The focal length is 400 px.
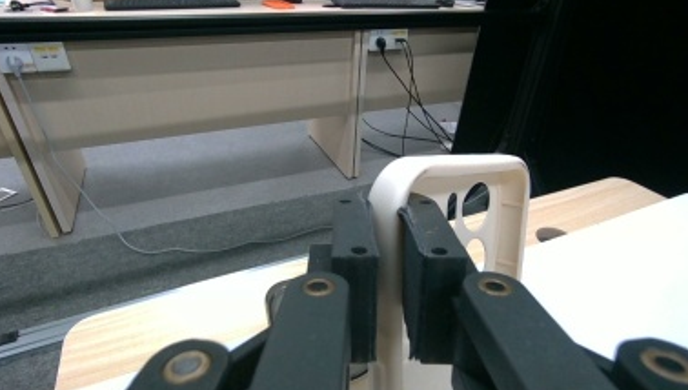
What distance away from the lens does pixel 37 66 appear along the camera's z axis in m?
1.198

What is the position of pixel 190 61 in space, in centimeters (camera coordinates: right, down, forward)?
(-53.8, -46.8, 138.4)

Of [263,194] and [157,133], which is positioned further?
[263,194]

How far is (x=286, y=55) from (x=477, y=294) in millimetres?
1547

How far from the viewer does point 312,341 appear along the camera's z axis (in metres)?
0.058

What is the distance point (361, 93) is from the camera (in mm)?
1669

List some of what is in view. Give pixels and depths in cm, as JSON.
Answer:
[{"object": "case", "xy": [446, 172], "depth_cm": 11.9}]

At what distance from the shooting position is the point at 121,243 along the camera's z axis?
1477 mm

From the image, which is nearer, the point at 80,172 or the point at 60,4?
the point at 60,4

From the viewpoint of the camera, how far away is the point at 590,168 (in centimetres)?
128.4

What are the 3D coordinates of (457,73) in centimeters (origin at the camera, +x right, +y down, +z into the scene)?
(51.6, -55.0, 178.8)

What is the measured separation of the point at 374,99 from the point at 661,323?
1.466 meters

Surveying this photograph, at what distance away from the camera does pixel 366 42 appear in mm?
1547

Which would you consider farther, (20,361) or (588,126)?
(588,126)

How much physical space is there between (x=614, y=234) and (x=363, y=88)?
130.2cm

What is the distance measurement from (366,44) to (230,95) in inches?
22.22

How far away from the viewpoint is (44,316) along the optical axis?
1192 mm

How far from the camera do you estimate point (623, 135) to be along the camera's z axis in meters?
1.165
